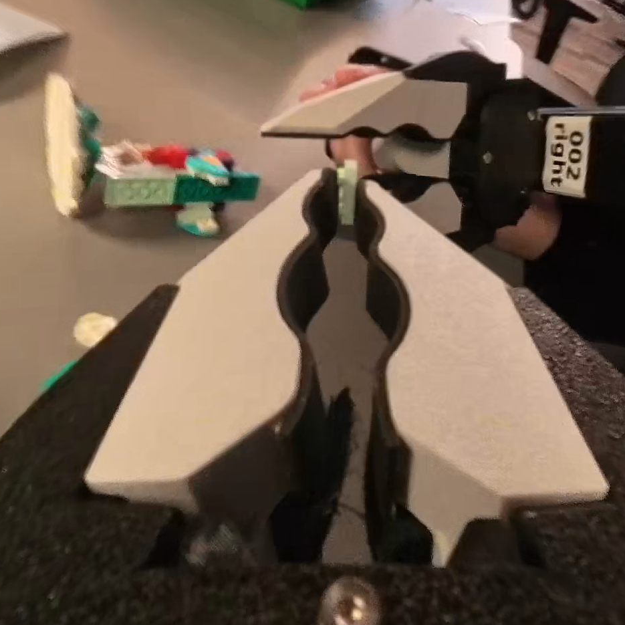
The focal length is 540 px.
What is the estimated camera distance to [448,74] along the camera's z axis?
217 mm

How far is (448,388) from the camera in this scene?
78 mm

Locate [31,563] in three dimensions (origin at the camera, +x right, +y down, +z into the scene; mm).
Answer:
(-29, 25, 63)

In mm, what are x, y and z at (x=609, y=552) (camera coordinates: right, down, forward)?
(32, 25, 61)

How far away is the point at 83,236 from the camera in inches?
10.53

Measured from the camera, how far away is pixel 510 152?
0.828 feet

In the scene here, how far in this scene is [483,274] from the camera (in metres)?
0.097

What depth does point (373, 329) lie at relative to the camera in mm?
286

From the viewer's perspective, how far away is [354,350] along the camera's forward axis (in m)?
0.275

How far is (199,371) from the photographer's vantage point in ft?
0.270

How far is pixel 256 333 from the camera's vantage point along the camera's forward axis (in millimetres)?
88
